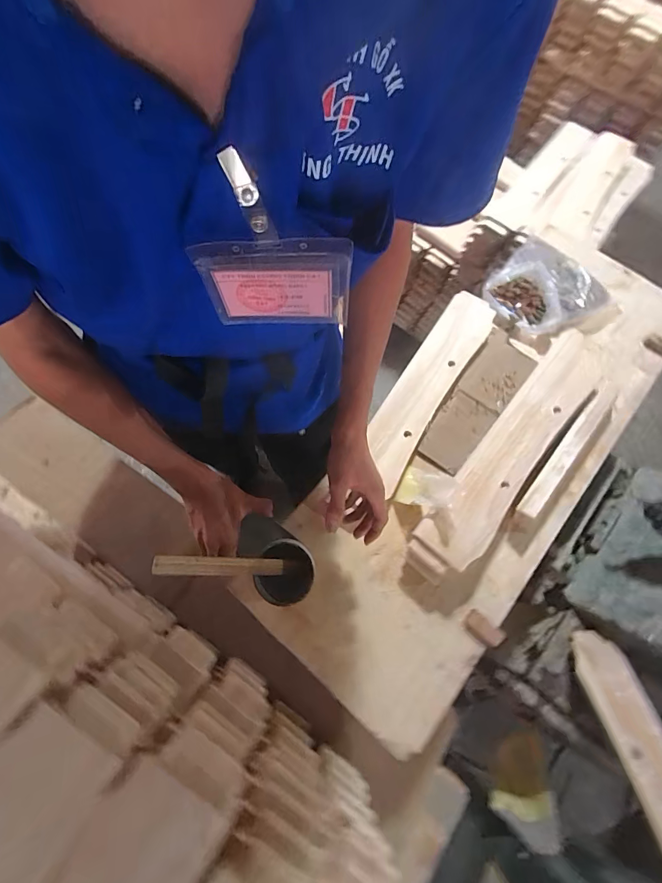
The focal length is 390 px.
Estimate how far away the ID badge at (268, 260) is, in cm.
24.8
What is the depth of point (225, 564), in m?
0.489
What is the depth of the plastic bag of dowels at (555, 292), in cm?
73.4
